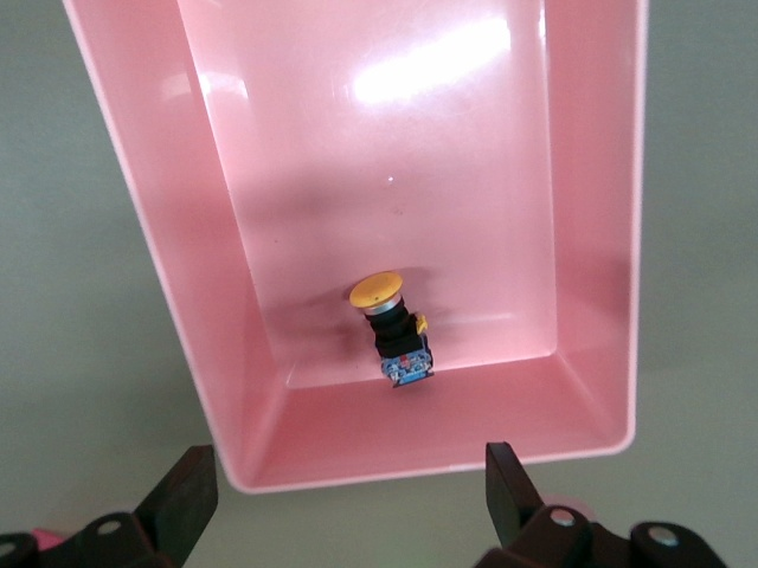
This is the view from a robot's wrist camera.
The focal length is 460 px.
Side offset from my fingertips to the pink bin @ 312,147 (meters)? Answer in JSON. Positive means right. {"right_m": -0.034}
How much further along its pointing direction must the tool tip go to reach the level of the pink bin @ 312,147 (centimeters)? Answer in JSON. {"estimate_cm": 15.5}
